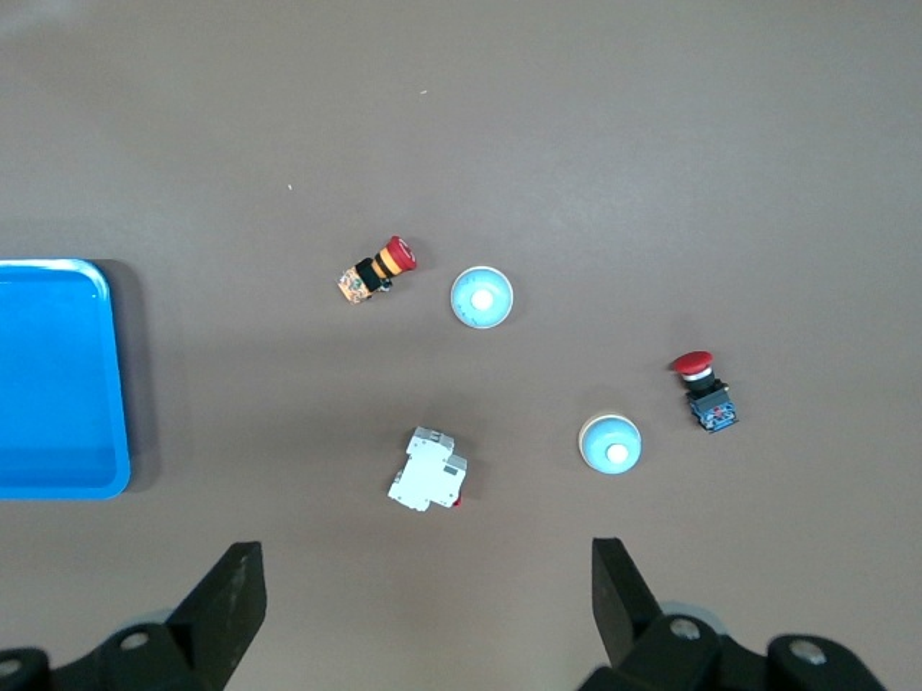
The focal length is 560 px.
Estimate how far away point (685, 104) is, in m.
0.539
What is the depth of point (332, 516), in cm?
62.9
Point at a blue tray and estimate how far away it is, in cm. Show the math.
Location: (62, 413)
Edge pixels: (64, 259), (64, 498)
Apparent size = 498 - 259 = 239 px
Physical size ~ 26.5 cm
Distance from the camera = focal length * physical size / apparent size = 560 * 26.5 / 239 = 62.1 cm
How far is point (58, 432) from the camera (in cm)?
63.0
